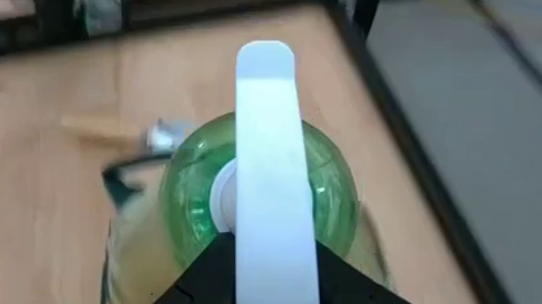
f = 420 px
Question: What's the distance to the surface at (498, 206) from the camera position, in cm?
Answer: 142.0cm

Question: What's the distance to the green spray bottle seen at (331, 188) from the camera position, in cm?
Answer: 12.5cm

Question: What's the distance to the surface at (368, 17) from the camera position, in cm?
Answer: 65.9cm

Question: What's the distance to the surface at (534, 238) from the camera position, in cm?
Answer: 136.3cm

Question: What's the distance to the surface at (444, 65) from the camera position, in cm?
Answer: 180.1cm

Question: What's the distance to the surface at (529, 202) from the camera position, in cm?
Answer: 143.7cm

